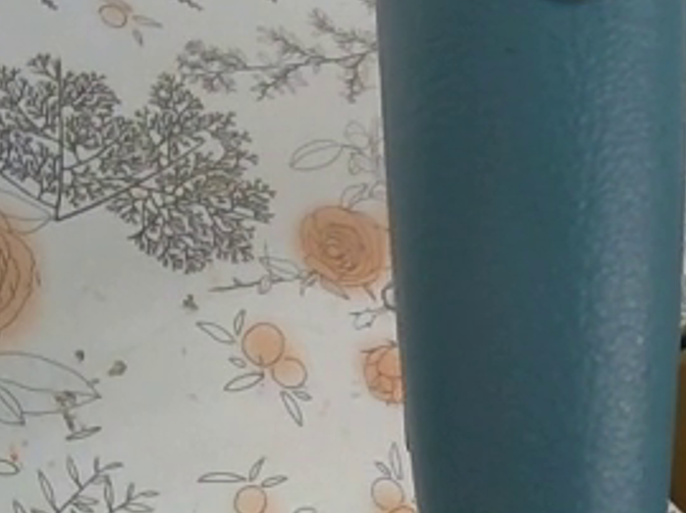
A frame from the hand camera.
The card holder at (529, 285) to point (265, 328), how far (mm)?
Close to 221 mm.

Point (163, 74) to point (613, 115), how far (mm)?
Close to 250 mm.

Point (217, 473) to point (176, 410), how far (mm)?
Close to 18 mm.

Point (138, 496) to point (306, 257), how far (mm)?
Close to 83 mm.

